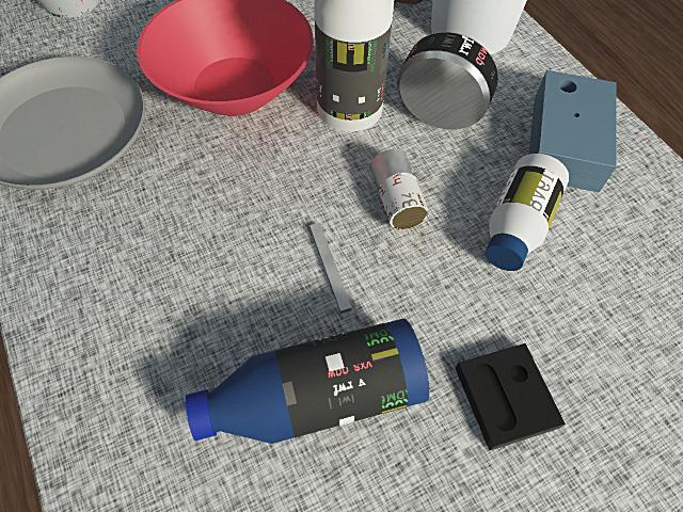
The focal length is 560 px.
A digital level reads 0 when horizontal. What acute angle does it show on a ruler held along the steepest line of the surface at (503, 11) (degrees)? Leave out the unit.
88
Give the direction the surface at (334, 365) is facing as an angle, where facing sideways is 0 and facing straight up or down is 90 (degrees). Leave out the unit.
90
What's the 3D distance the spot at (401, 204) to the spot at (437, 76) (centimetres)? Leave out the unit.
12.2
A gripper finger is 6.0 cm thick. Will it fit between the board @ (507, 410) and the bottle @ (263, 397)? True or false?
False.
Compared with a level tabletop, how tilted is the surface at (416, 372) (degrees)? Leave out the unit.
35
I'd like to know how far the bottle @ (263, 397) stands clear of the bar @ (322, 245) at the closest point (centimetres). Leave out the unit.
3.5
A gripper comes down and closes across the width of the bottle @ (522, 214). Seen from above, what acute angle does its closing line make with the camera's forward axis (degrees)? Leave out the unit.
62
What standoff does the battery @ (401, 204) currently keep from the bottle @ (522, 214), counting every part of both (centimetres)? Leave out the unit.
4.9
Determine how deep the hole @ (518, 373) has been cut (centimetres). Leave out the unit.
0.5
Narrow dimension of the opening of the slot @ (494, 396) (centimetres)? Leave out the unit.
1.7
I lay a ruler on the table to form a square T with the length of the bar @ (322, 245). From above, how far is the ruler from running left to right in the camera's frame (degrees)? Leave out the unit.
20
